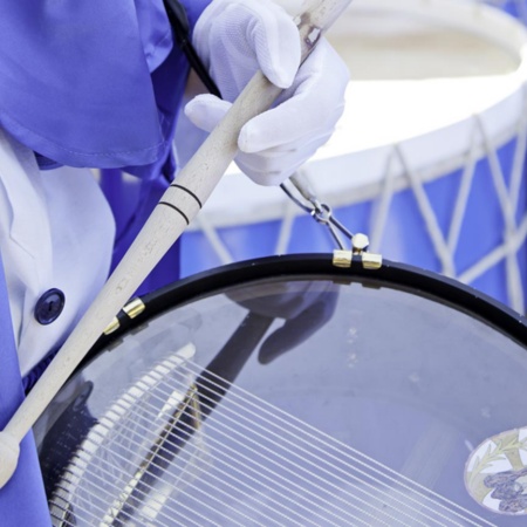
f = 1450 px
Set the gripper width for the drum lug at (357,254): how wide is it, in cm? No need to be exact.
4 cm.
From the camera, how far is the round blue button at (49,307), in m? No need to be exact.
1.06 m.
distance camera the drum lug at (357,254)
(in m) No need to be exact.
1.12 m.
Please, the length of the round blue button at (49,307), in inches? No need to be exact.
1 in.
